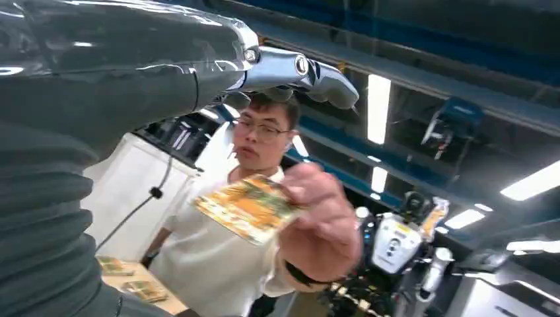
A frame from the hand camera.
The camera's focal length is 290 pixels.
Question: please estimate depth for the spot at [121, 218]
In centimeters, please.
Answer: 59.0 cm.

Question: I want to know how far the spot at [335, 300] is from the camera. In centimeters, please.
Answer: 205.1 cm.

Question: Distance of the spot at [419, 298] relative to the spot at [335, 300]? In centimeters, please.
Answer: 55.9 cm.

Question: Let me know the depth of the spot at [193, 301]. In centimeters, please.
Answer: 72.3 cm.

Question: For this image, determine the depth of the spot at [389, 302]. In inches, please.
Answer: 77.0 in.

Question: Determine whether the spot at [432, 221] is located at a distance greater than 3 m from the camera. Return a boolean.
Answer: False

